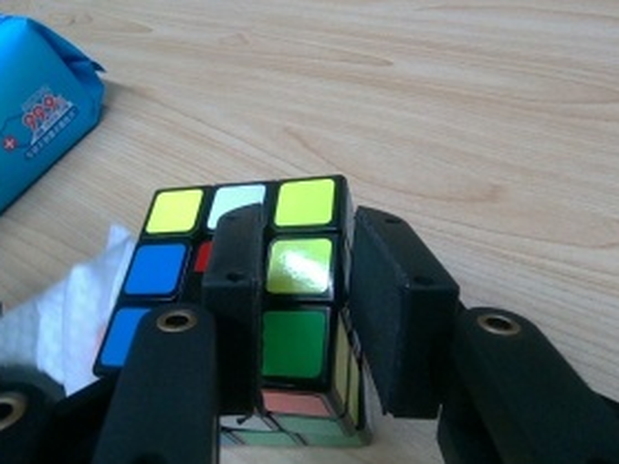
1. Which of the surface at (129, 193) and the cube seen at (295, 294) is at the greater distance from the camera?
the surface at (129, 193)
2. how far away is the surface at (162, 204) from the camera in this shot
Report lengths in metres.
0.115 m
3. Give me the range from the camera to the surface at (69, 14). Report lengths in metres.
0.371 m
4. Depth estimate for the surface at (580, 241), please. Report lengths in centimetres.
16.3 cm
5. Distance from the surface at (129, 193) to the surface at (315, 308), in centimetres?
16.4 cm
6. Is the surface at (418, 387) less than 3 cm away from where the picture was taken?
no
